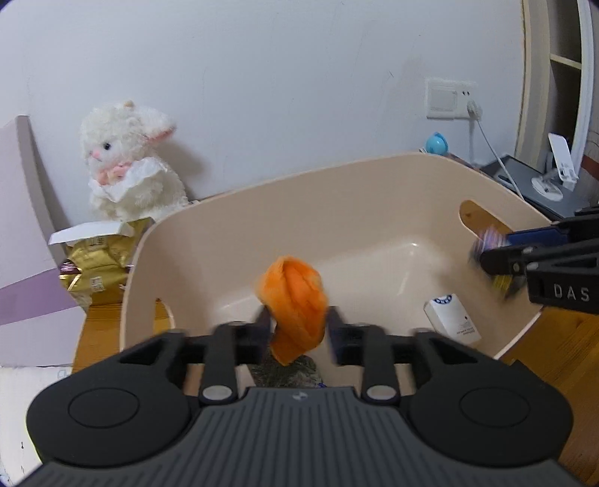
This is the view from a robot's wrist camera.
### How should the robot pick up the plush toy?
Grip its soft body gently.

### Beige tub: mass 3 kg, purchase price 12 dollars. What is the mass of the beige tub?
The beige tub has a mass of 3 kg.

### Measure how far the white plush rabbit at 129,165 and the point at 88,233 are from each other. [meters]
Approx. 0.118 m.

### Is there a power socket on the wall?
Yes, there is.

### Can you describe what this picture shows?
A black gripper holds something orange over a large beige tub on a wooden table, with a white plush toy and a gold packet behind it and part of another black gripper at the right.

